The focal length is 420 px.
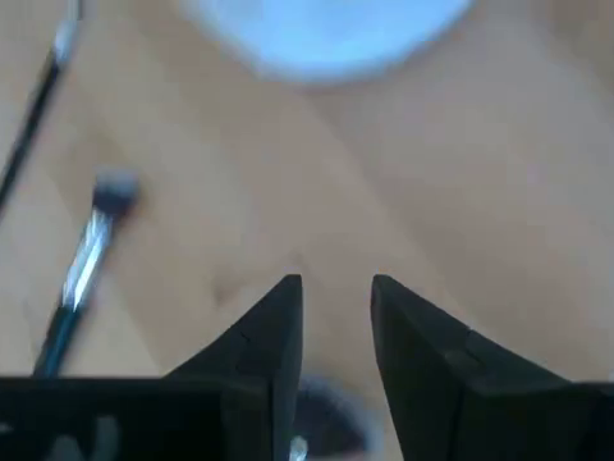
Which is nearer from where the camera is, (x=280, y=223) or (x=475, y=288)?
(x=475, y=288)

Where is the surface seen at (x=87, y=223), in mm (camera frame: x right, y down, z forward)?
(-140, -5, 264)

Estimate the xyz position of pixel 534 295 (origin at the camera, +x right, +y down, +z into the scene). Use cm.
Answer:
(10.4, 3.0, 19.3)

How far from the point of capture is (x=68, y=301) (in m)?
0.256

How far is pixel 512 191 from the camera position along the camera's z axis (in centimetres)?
19.8

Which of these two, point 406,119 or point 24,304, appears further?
point 24,304

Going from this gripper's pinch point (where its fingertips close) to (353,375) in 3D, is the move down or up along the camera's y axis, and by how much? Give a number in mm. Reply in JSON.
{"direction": "down", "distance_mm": 56}

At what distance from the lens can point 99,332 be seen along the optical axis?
25.8cm

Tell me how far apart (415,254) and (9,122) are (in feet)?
0.949

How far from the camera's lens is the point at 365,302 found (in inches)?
8.35

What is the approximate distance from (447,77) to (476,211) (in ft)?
0.225

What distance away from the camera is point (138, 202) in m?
0.254

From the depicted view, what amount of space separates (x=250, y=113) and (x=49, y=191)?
15.0 centimetres

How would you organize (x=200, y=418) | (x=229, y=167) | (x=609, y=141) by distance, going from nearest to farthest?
(x=200, y=418) < (x=609, y=141) < (x=229, y=167)

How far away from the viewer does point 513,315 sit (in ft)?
0.640

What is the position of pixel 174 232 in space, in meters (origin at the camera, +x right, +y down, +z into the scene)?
(-0.079, 0.001, 0.247)

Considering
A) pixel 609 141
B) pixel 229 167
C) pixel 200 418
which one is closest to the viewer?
pixel 200 418

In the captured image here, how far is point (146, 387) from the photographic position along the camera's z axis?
36 millimetres

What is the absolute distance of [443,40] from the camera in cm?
20.8

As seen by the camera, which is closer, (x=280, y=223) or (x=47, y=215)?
(x=280, y=223)

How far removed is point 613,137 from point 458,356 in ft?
0.581

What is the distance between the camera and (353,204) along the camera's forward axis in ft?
0.714

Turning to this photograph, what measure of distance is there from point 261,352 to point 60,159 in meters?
0.268

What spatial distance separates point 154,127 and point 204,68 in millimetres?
47

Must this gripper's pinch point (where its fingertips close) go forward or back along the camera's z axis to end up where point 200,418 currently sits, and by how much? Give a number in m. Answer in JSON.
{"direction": "back", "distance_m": 0.074}

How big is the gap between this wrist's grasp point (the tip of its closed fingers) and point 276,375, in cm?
4.9

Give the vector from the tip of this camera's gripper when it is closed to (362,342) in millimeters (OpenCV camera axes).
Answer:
(19, 38, 102)
